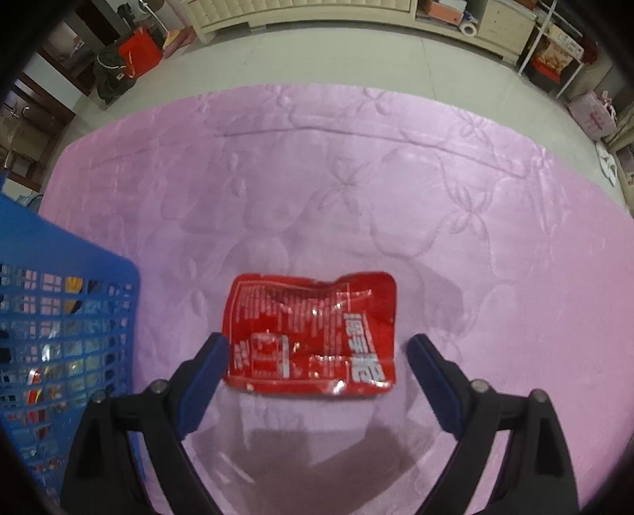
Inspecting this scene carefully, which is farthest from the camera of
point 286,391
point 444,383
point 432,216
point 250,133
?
point 250,133

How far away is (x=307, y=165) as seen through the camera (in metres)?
0.14

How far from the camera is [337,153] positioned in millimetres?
135

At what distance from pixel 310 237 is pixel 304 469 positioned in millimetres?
143

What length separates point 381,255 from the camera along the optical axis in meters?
0.12

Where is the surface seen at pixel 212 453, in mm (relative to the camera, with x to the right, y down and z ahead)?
(-73, 126, 120)

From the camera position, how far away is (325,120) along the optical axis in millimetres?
140

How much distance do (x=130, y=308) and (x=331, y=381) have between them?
0.481 feet

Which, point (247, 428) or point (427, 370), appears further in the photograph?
point (247, 428)

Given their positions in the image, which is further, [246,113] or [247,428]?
[246,113]

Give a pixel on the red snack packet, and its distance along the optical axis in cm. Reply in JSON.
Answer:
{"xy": [311, 333], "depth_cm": 11.4}

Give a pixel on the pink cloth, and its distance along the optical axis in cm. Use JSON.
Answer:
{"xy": [357, 178], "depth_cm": 13.2}

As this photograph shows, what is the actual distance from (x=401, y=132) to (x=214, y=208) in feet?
0.43

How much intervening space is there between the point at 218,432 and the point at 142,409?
0.09m

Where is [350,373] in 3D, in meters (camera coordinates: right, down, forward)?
(0.015, 0.048, 0.106)

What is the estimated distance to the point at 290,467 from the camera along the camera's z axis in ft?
0.37

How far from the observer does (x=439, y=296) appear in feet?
0.39

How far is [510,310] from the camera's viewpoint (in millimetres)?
111

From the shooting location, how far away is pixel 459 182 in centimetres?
12.4

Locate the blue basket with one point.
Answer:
(67,254)
